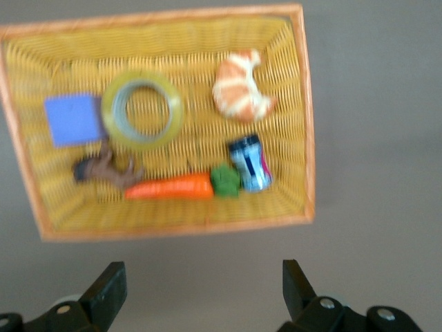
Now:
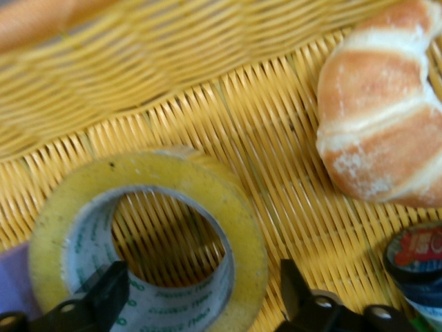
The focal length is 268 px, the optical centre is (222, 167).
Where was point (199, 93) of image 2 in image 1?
[177, 57]
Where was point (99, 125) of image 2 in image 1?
[133, 57]
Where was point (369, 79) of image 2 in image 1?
[228, 70]
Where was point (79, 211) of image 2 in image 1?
[123, 84]
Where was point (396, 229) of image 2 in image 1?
[238, 134]
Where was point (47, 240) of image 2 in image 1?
[109, 91]
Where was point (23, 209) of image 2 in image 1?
[90, 83]
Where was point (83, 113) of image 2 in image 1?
[130, 51]
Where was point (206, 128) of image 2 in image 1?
[176, 74]
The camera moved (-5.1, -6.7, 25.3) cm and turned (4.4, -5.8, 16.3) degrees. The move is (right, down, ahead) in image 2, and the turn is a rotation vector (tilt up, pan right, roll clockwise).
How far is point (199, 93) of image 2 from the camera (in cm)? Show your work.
Same point in image 1: (177, 57)
Lens distortion: small
With the camera's turn undone = (177, 57) rotated by (-4.4, 5.8, -16.3) degrees = (180, 94)
Shift in x = 180 - 199 = -19 px
Pixels from centre = 180 - 222 = -42 px
Depth = (focal length * move right - pixels from centre * move ahead) / shift = (268 * (-5.1) - (-42) * 25.3) / (-19) = (-1366.8 - (-1062.6)) / (-19) = -304.2 / (-19) = 16.0 cm
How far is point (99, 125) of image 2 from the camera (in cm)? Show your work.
Same point in image 1: (133, 57)
Lens distortion: small
With the camera's turn undone = (133, 57) rotated by (-4.4, 5.8, -16.3) degrees = (141, 107)
Shift in x = 141 - 99 = 42 px
Pixels from centre = 141 - 222 = -81 px
Depth = (focal length * move right - pixels from centre * move ahead) / shift = (268 * (-5.1) - (-81) * 25.3) / 42 = (-1366.8 - (-2049.3)) / 42 = 682.5 / 42 = 16.2 cm
